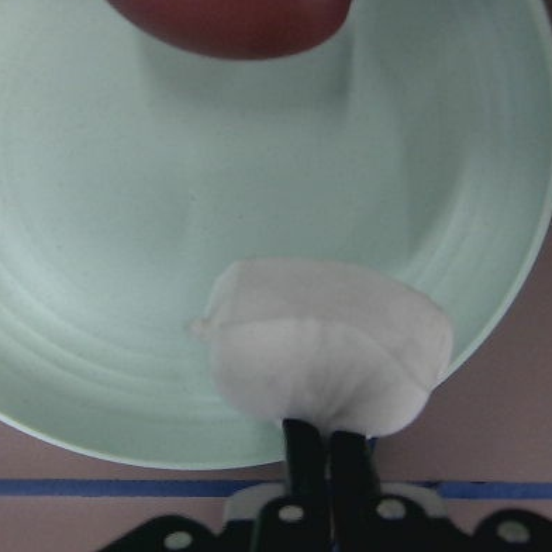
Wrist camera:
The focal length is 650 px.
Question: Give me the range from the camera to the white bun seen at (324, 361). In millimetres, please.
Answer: 155mm

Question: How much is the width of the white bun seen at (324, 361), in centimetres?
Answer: 4.1cm

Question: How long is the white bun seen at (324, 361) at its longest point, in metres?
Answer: 0.065m

